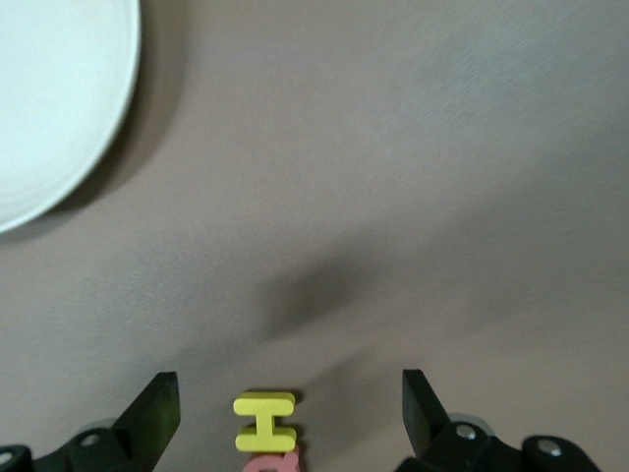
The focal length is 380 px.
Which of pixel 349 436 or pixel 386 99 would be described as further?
pixel 349 436

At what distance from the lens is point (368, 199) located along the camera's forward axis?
190 mm

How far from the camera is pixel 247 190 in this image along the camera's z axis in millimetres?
192

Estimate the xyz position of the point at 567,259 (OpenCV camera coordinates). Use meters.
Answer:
(0.125, 0.011, 0.188)

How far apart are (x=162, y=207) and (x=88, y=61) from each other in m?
0.078

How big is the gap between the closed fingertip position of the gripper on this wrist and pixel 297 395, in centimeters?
4.7

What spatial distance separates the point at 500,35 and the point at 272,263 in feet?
0.509

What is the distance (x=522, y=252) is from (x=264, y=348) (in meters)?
0.140

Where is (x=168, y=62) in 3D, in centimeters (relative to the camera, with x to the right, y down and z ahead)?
(-7.3, -8.7, 18.7)

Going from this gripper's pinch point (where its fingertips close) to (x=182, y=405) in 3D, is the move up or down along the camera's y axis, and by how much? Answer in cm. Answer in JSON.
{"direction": "down", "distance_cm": 3.3}

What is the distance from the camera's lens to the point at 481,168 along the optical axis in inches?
7.29

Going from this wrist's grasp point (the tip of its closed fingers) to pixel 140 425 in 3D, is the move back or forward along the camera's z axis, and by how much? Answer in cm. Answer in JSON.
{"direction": "back", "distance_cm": 4.8}

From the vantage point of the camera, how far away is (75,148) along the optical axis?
0.602ft

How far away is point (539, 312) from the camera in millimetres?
192

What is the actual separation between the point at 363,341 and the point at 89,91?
18.5 cm

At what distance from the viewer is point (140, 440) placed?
11.5 cm

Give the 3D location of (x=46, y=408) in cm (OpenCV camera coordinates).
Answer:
(-15.2, 9.6, 21.2)

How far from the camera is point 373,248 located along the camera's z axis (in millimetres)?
192

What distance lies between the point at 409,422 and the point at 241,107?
0.158 m

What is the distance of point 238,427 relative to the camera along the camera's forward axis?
0.207 m

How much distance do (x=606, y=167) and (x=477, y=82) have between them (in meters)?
0.075

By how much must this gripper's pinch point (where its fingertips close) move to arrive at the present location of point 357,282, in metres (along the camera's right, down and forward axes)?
(0.032, -0.037, 0.031)

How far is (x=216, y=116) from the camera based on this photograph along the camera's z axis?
18.9 centimetres
